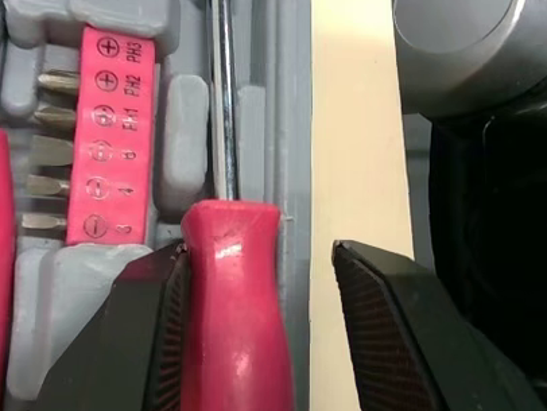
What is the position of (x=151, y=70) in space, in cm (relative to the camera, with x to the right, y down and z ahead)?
(-2.6, -2.9, 11.2)

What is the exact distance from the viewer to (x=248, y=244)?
0.095m

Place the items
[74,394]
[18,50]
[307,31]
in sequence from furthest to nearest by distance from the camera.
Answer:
[307,31], [18,50], [74,394]

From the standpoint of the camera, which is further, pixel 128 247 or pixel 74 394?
pixel 128 247

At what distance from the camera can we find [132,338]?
0.067m

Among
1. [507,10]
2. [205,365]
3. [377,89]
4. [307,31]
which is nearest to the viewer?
[205,365]

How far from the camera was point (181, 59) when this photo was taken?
0.393 ft

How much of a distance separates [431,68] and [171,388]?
22.1cm

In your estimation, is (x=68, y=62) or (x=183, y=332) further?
(x=68, y=62)

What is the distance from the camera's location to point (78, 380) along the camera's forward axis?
6.1 centimetres

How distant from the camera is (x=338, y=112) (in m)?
0.150

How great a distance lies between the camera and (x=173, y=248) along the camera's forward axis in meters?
0.096

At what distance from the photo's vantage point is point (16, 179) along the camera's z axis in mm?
103

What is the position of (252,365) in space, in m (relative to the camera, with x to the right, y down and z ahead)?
(-0.003, 0.026, 0.086)

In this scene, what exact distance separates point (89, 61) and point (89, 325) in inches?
2.36

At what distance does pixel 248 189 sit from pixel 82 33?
0.160ft

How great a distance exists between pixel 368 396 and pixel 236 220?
38mm

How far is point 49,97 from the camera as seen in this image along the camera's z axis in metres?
0.108

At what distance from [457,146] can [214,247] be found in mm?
215

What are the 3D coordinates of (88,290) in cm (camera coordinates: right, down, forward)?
(-3.5, 1.6, 9.7)

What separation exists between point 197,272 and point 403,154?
84 millimetres

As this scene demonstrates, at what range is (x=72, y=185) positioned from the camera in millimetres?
101

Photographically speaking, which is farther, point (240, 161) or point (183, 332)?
point (240, 161)
